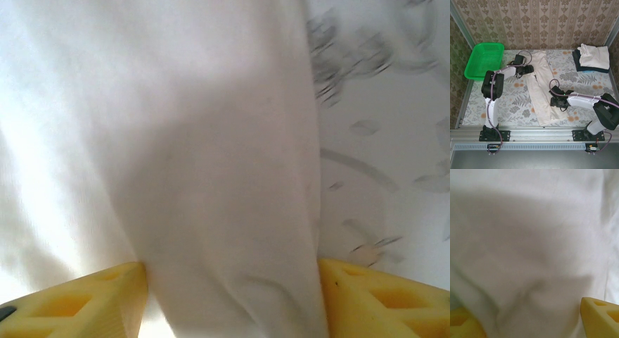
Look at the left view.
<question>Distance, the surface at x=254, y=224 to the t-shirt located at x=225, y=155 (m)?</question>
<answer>0.025 m.</answer>
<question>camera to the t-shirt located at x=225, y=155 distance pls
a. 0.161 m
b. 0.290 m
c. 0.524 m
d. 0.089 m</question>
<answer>d</answer>
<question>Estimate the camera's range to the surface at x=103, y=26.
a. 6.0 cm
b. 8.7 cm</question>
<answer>b</answer>
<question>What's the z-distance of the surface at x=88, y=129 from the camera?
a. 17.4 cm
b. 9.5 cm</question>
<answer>b</answer>
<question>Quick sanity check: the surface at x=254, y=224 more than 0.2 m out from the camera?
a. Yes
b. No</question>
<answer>b</answer>
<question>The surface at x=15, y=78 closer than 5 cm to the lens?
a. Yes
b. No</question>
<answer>b</answer>
